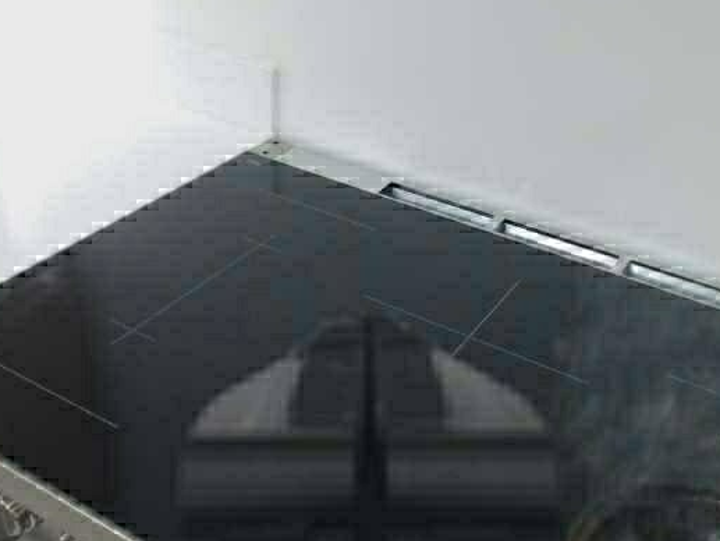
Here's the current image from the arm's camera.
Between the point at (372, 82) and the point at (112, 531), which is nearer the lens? the point at (112, 531)
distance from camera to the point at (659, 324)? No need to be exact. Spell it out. eighty-six centimetres
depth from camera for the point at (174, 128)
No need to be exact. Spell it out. one hundred seventeen centimetres
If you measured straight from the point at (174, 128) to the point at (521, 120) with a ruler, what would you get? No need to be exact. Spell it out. forty-five centimetres
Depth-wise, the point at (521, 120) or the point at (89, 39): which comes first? the point at (521, 120)
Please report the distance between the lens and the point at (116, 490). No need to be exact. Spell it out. sixty-six centimetres
